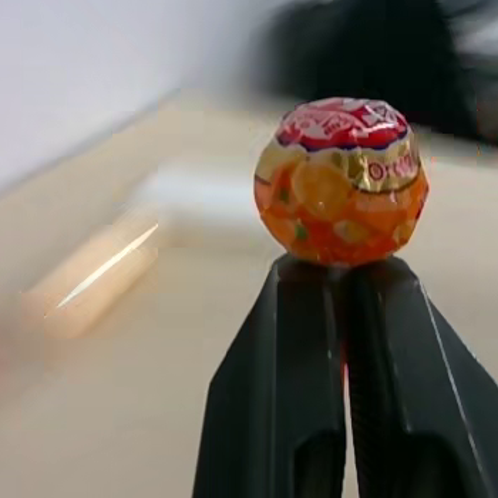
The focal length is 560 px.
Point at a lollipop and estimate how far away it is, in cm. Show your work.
Location: (340, 182)
Edges: (256, 203), (419, 162)
Size in the image = √((419 - 256)² + (203 - 162)²) = 168 px
Actual size ≈ 2.6 cm
Depth = focal length × actual size / size in the image = 560 × 2.6 / 168 = 8.7 cm
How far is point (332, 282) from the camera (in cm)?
8.3
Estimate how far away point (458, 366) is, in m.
0.07
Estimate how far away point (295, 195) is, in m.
0.08
